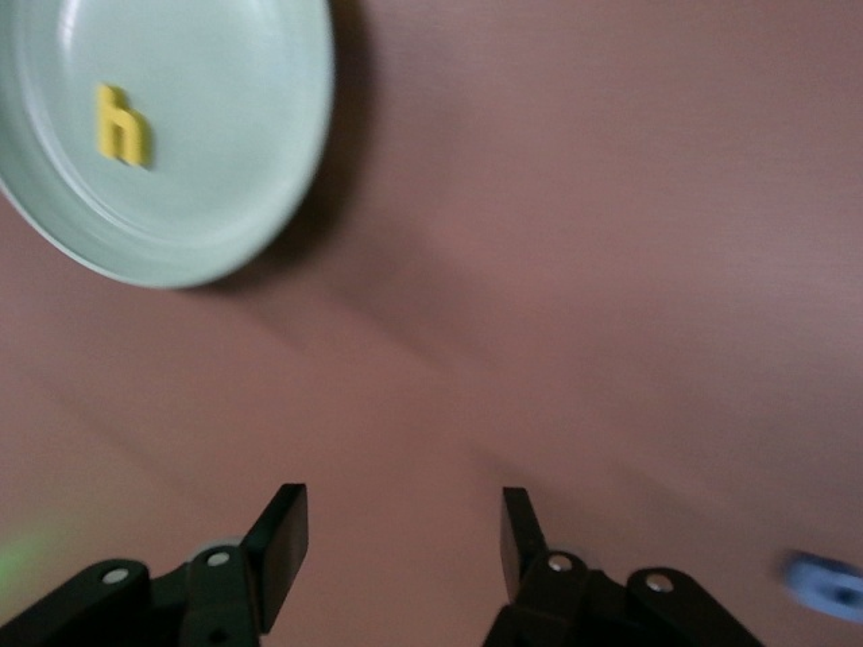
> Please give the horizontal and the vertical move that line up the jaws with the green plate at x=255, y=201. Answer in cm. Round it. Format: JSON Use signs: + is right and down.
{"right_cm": -7, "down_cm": -11}
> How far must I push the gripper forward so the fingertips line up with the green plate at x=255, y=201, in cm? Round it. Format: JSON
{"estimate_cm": 9}
